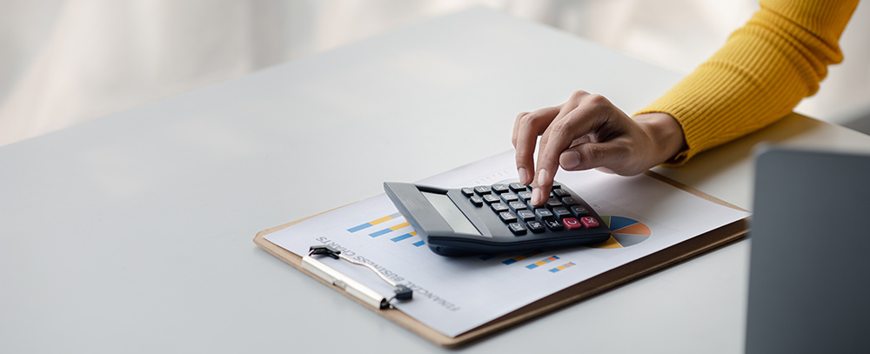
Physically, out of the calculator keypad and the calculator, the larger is the calculator.
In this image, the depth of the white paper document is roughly 32 inches.
